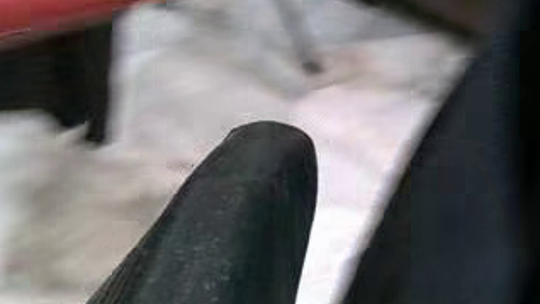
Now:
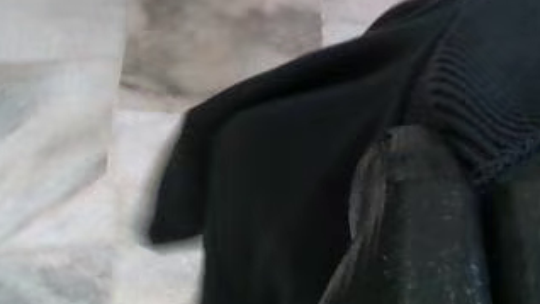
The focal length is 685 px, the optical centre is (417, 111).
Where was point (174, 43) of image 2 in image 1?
[59, 234]
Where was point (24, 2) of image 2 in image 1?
out of view
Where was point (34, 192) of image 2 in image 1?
out of view
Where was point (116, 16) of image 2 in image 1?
out of view
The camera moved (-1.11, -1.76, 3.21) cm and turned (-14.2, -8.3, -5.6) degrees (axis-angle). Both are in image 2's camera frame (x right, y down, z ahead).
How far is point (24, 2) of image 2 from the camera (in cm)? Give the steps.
Same point in image 1: out of view, so can't triangulate
Depth by eye ≈ 103.4 cm
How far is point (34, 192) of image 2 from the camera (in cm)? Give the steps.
Same point in image 1: out of view, so can't triangulate
Depth by eye ≈ 88.0 cm
